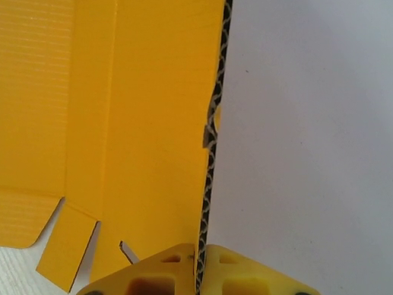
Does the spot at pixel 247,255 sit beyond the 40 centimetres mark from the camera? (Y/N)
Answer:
N
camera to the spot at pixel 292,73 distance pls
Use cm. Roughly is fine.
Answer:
about 25 centimetres
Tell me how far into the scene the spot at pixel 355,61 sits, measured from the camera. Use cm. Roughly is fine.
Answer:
about 26 centimetres
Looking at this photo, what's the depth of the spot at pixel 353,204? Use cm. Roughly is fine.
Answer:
about 22 centimetres
